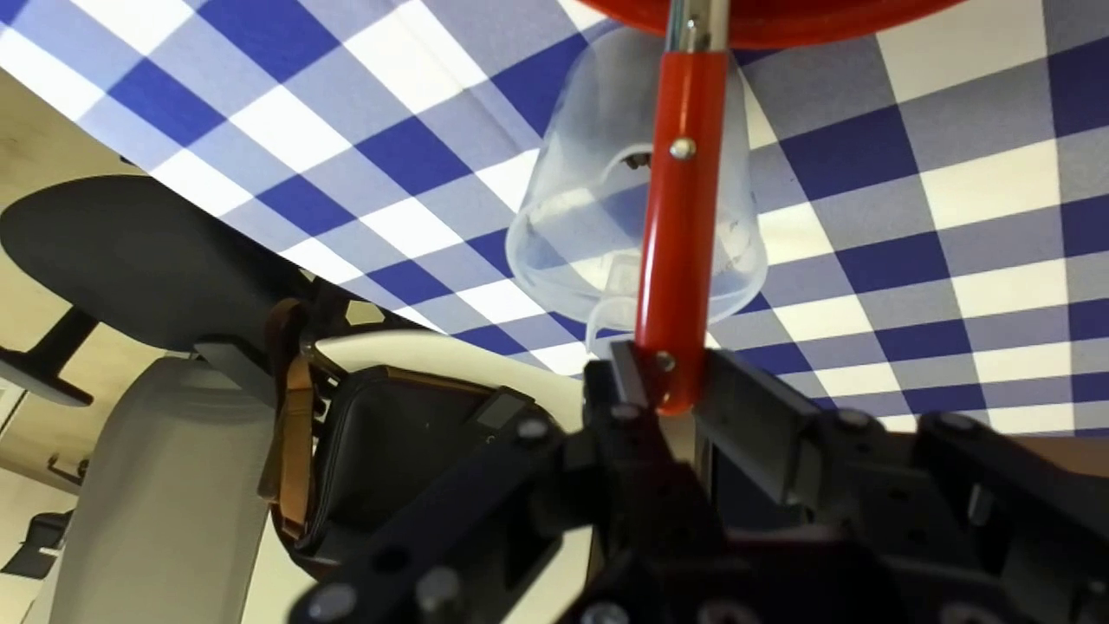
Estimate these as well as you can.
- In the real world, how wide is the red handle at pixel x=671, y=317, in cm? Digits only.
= 1.6
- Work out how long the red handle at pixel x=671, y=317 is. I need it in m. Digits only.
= 0.087
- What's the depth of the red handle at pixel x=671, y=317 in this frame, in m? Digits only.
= 0.156
